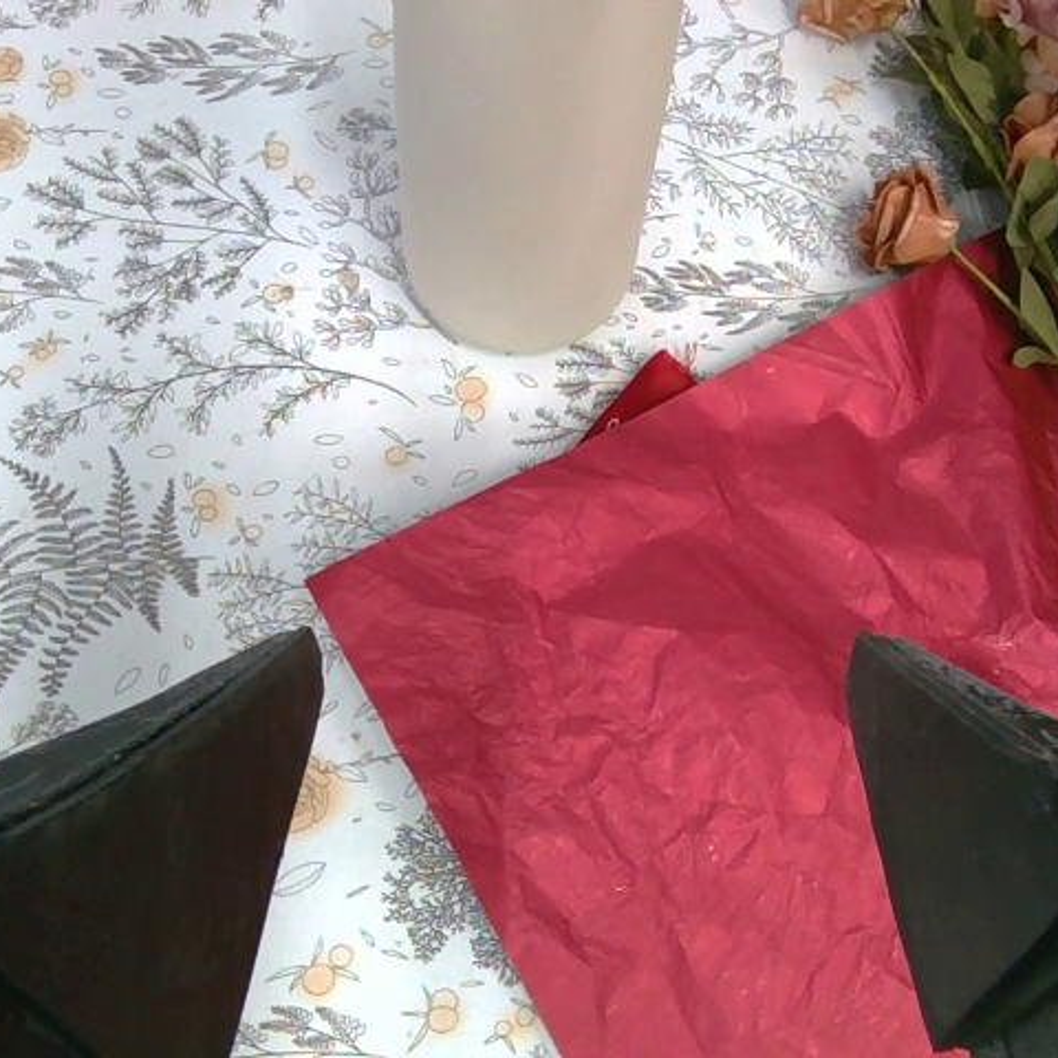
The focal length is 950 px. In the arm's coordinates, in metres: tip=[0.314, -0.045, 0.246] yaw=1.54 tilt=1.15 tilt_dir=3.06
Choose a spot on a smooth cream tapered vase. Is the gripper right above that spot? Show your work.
Smooth cream tapered vase: at (530, 76)
Where the gripper would land: (523, 741)
Error right in the picture ~ -0.009 m
Error up in the picture ~ 0.166 m
Picture right, in the arm's axes = (cos(yaw), sin(yaw)) = (cos(1.54), sin(1.54)) = (0.031, 1.000)
Picture up, in the arm's axes = (-sin(yaw), cos(yaw)) = (-1.000, 0.031)
Move = error right * picture right + error up * picture up = -0.009 * (0.031, 1.000) + 0.166 * (-1.000, 0.031) = (-0.166, -0.004) m
Goal = tip + move = (0.314, -0.045) + (-0.166, -0.004) = (0.148, -0.049) m
Distance to move = sqrt((-0.166)**2 + (-0.004)**2) = 0.166 m
Lined up (within 0.02 m)? 0.166 >= 0.02, so no
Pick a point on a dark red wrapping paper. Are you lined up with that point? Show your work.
Dark red wrapping paper: at (594, 629)
Where the gripper would land: (523, 741)
Error right in the picture ~ 0.027 m
Error up in the picture ~ 0.043 m
Picture right, in the arm's axes = (cos(yaw), sin(yaw)) = (cos(1.54), sin(1.54)) = (0.031, 1.000)
Picture up, in the arm's axes = (-sin(yaw), cos(yaw)) = (-1.000, 0.031)
Move = error right * picture right + error up * picture up = 0.027 * (0.031, 1.000) + 0.043 * (-1.000, 0.031) = (-0.042, 0.028) m
Goal = tip + move = (0.314, -0.045) + (-0.042, 0.028) = (0.272, -0.017) m
Distance to move = sqrt((-0.042)**2 + 0.028**2) = 0.050 m
Lined up (within 0.02 m)? 0.050 >= 0.02, so no
